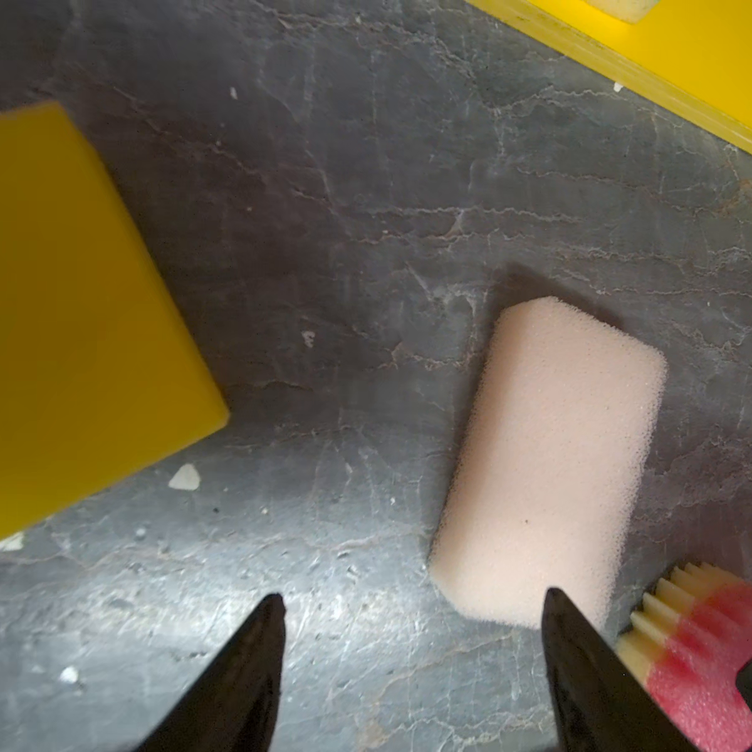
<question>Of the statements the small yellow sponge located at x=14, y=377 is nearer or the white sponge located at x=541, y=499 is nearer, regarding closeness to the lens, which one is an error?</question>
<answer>the white sponge is nearer</answer>
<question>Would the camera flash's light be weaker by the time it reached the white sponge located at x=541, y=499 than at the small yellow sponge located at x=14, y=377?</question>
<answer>yes</answer>
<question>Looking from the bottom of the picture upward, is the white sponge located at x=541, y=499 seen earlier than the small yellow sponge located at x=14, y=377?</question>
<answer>yes</answer>
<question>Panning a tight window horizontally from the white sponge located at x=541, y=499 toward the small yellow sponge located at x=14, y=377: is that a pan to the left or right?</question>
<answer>left</answer>
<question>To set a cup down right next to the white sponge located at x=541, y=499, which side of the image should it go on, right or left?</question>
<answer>right</answer>
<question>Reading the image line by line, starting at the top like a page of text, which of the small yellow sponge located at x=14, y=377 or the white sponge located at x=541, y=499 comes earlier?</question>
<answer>the small yellow sponge</answer>
